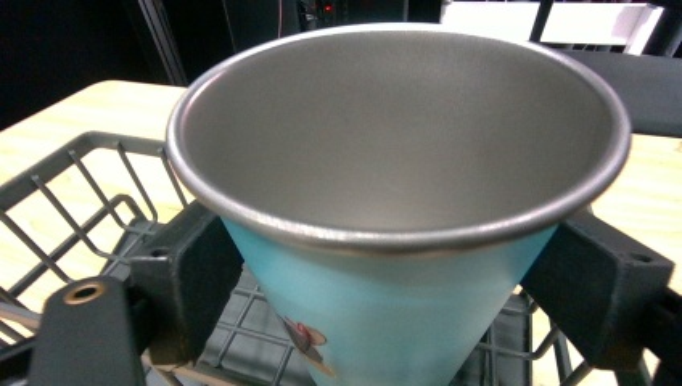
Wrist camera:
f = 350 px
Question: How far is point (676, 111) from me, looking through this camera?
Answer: approximately 667 millimetres

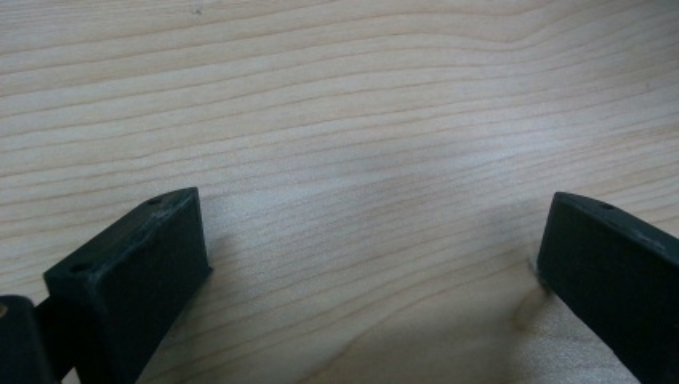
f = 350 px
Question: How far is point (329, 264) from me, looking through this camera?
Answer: approximately 96 millimetres

